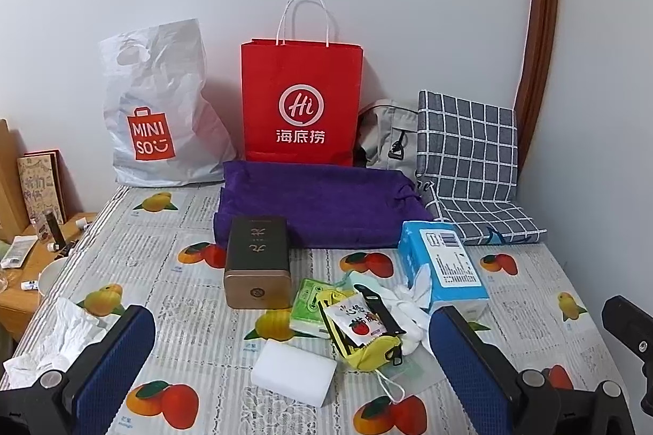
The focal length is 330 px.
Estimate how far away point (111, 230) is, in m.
0.513
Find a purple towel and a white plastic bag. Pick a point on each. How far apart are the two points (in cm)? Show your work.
Purple towel: pixel (332, 206), depth ~ 59.3 cm
White plastic bag: pixel (169, 138), depth ~ 54.0 cm
Offset across the image ~ 31.3 cm
Depth offset = 59.3 - 54.0 = 5.3 cm
Total distance = sqrt(offset across the image**2 + depth offset**2) = sqrt(31.3**2 + 5.3**2) = 31.7 cm
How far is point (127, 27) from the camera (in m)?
0.585
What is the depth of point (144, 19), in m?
0.580
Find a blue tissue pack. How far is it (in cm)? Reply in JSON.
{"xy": [424, 242], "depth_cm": 43.8}
